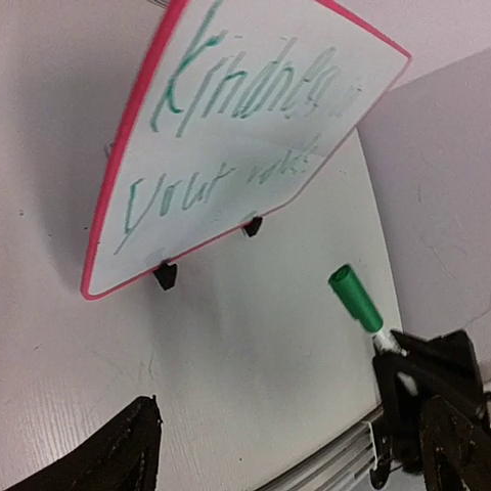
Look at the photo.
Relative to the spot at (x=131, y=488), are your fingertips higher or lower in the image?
Higher
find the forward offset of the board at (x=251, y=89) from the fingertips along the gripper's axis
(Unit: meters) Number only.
0.151
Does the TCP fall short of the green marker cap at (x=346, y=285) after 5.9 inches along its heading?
No
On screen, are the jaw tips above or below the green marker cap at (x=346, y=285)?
Below
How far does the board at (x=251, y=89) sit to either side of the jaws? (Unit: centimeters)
2.6 left
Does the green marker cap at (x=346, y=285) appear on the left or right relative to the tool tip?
right
